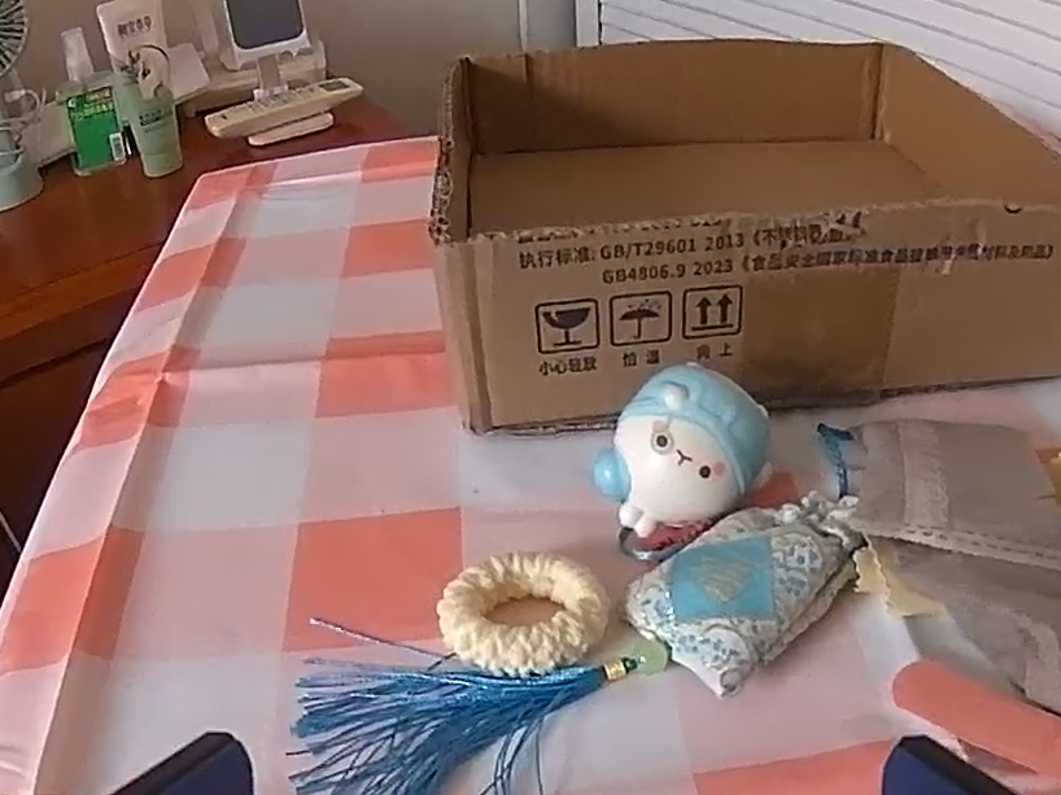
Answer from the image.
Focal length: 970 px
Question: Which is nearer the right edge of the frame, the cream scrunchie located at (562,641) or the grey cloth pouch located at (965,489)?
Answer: The grey cloth pouch.

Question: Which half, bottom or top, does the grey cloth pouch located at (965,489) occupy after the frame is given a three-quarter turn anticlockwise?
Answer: Bottom.

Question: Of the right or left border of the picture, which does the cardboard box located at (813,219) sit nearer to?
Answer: Right.

